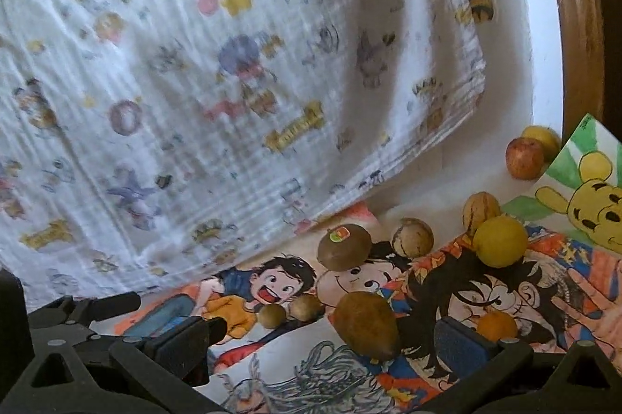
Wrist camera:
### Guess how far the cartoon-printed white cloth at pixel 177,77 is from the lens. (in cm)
28.6

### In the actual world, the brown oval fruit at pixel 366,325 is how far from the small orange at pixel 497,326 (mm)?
114

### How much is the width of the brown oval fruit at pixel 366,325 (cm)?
5.1

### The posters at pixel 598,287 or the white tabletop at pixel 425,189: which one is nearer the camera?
posters

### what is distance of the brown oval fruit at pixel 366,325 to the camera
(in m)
0.287

